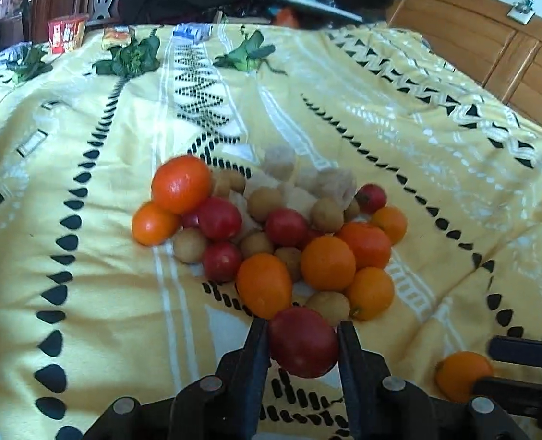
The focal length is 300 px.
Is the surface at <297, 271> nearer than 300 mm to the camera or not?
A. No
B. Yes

B. Yes

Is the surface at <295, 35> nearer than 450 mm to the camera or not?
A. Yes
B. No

B. No

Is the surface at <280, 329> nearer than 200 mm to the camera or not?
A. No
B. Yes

B. Yes

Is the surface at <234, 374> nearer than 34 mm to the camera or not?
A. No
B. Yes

A. No

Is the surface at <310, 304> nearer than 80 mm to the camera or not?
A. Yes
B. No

B. No

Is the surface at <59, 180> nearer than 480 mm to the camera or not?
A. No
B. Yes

B. Yes

